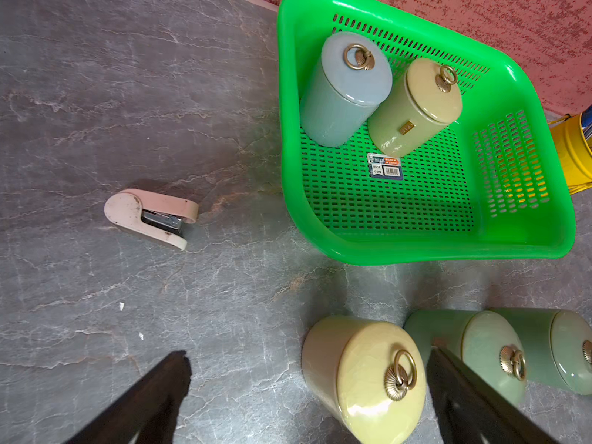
Calling sorted(objects, key=lambda o: o.y) on pixel coordinates with y pointing down, which is last, the tan canister at <356, 353> or the pink stapler at <152, 215>?
Answer:
The tan canister
Hauling the pink stapler at <152, 215> over to the tan canister at <356, 353>, which side of the pink stapler at <152, 215> is the leading side, left or right?
Answer:
Right
If the goal is to get the pink stapler at <152, 215> farther from the photo's vertical midline, should I tap its right or left side?
Answer:
Right
